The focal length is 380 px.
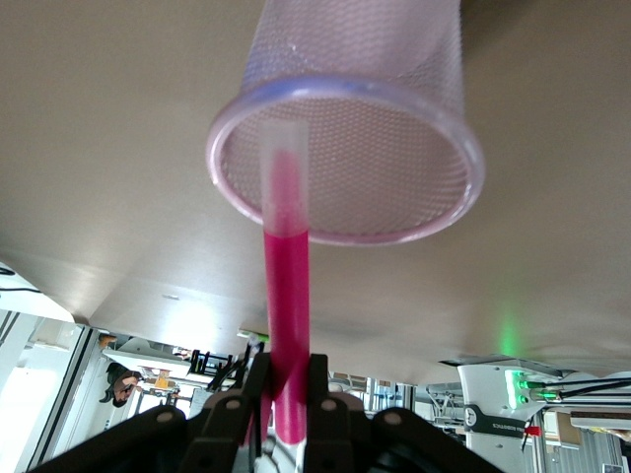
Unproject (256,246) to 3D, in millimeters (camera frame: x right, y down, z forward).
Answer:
(-69, 10, 434)

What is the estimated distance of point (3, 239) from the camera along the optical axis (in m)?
0.540

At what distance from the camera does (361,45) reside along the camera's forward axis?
0.344 feet

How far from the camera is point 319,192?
162 millimetres

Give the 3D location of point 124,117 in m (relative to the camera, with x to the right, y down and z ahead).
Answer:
(-0.135, -0.084, 0.265)

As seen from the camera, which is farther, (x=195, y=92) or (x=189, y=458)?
(x=195, y=92)

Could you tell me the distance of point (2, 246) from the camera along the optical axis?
57.3 cm

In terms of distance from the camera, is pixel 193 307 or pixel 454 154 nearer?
pixel 454 154

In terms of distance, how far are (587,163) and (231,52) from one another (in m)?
0.226

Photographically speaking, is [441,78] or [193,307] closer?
[441,78]

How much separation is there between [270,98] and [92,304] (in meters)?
0.979

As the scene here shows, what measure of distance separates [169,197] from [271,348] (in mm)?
264

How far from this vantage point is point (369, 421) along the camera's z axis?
0.380 ft

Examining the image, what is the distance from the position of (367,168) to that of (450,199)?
0.041 m

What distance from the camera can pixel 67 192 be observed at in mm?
379

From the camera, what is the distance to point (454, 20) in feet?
0.433

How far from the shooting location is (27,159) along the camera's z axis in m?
0.332
